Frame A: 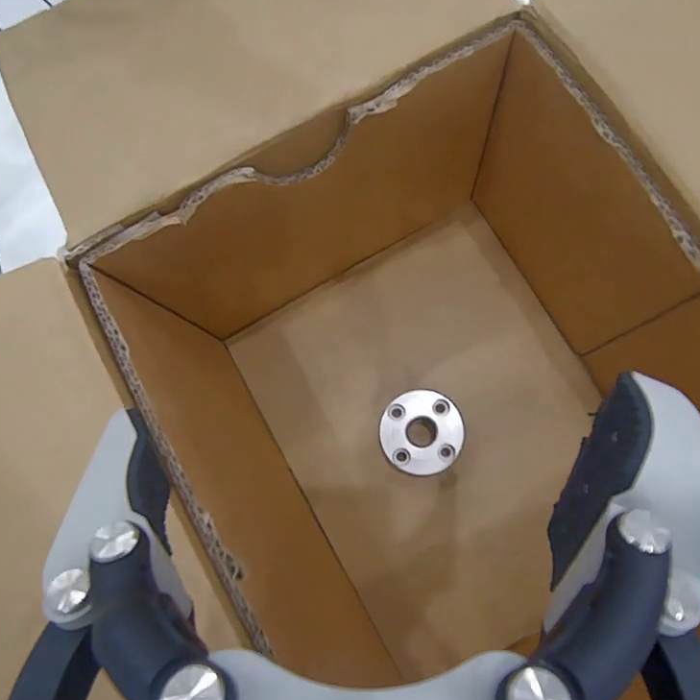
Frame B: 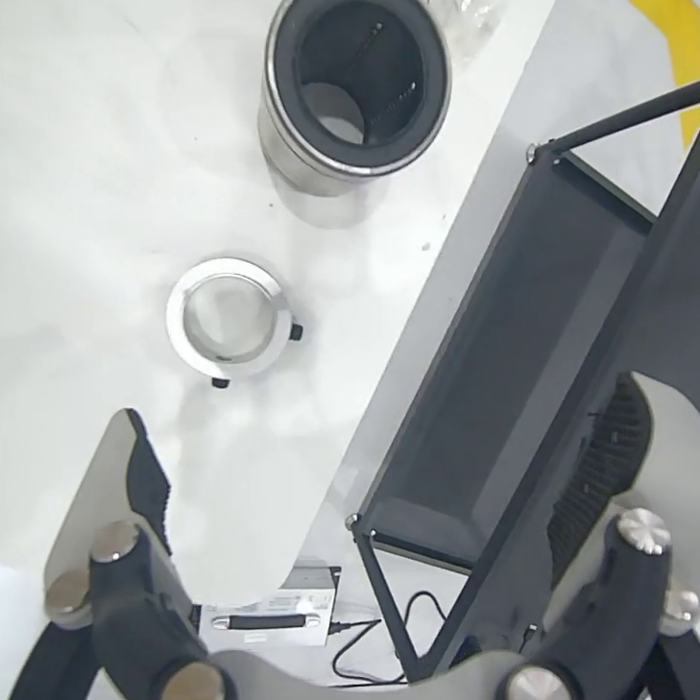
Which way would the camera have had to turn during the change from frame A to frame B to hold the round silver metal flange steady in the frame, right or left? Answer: left
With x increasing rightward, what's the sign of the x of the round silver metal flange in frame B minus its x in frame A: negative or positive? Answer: negative
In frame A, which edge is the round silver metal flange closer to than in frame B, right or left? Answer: right
